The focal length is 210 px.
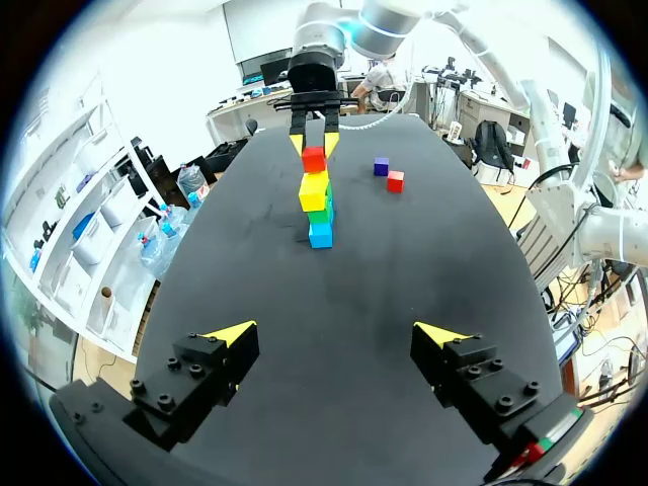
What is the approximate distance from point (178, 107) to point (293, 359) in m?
2.956

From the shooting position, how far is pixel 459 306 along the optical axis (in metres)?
0.240

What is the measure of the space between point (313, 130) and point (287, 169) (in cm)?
28.9

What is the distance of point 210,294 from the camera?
29.9cm

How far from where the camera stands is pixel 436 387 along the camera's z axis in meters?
0.068

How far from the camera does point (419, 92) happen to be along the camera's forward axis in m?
2.159

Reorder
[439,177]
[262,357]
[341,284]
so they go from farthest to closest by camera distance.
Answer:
[439,177], [341,284], [262,357]

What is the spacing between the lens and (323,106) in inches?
11.13

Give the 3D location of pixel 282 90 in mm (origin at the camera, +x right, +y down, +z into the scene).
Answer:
(-605, -1874, 1991)

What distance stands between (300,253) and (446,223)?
0.253 meters

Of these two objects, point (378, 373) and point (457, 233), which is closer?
point (378, 373)

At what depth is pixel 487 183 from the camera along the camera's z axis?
5.051 feet

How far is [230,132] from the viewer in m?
2.711

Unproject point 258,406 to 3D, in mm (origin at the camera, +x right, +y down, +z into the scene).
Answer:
(-89, 188, 189)

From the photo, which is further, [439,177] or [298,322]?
[439,177]

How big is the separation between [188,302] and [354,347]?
0.277 meters

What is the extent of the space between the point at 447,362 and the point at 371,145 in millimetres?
589

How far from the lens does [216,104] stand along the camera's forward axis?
7.383 ft

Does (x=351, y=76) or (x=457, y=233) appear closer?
(x=457, y=233)

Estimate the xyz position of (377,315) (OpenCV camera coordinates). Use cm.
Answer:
(5.4, 8.4, 25.2)

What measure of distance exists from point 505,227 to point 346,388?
38.6 cm

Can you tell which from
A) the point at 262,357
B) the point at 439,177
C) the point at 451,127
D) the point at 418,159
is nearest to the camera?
the point at 262,357

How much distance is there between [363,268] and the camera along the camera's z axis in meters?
0.299
